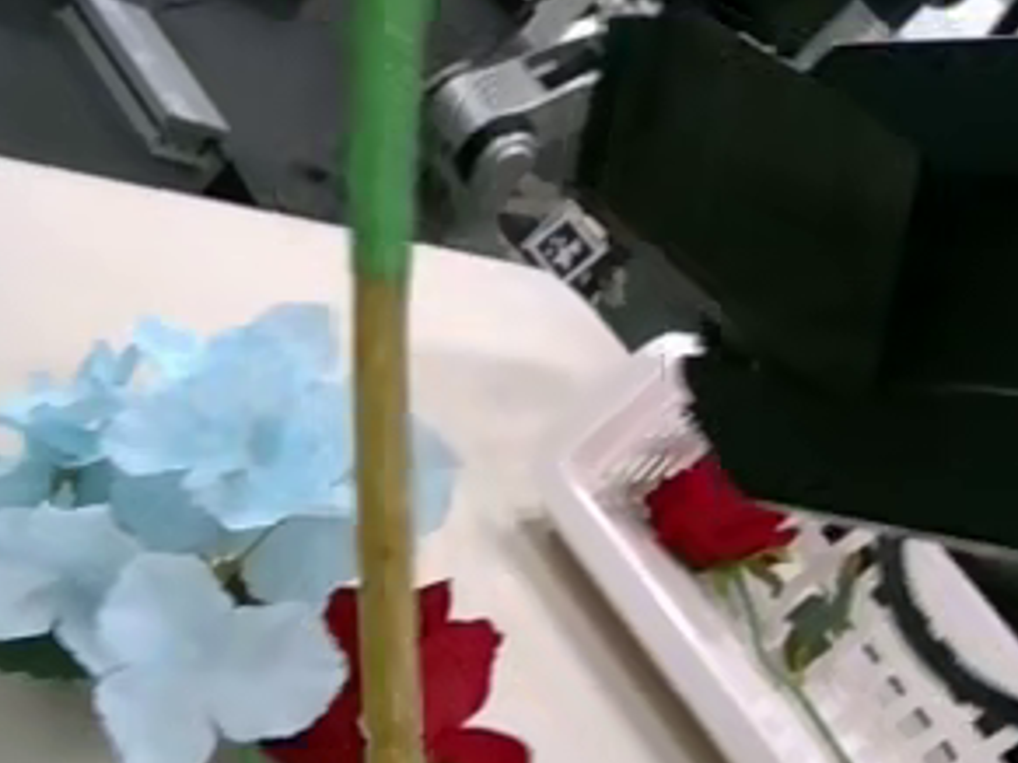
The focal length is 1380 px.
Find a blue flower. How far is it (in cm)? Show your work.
Location: (176, 659)
Edges: (95, 693), (306, 610)
Size in pixels = √((306 − 95)² + (693 − 610)²) = 227 px
Physical size ≈ 5.6 cm
Distance from the camera = focal length × physical size ÷ size in pixels = 1380 × 5.6 ÷ 227 = 34.0 cm
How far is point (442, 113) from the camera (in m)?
2.13
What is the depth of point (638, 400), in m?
0.71
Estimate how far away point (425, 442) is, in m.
0.37
